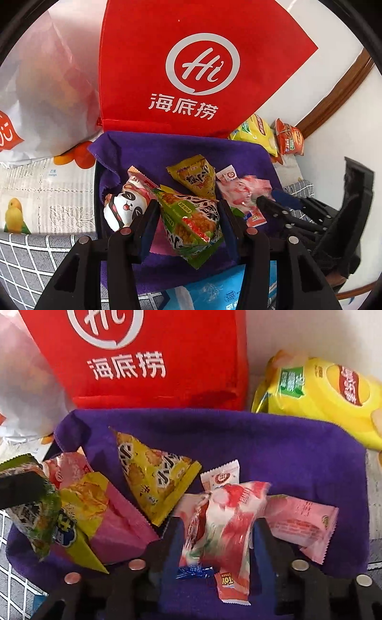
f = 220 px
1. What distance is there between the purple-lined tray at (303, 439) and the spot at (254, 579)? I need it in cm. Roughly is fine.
~13 centimeters
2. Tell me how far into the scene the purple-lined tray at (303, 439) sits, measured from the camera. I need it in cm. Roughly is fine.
~19 centimeters
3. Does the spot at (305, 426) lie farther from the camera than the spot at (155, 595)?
yes
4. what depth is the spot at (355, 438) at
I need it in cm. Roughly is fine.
~18 centimeters
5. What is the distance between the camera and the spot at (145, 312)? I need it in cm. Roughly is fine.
~14 centimeters
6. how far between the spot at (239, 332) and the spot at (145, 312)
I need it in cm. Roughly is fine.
~8 centimeters
